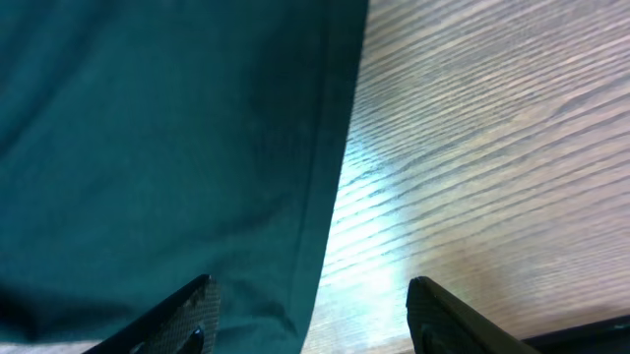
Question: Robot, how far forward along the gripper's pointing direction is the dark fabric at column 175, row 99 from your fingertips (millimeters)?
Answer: 84mm.

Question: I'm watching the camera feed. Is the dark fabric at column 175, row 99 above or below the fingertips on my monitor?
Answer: Above.

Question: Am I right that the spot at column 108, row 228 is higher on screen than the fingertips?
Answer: Yes.

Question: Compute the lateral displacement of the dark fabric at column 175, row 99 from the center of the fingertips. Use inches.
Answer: Left: 2.6in.

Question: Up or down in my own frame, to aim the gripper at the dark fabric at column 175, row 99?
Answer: Up.

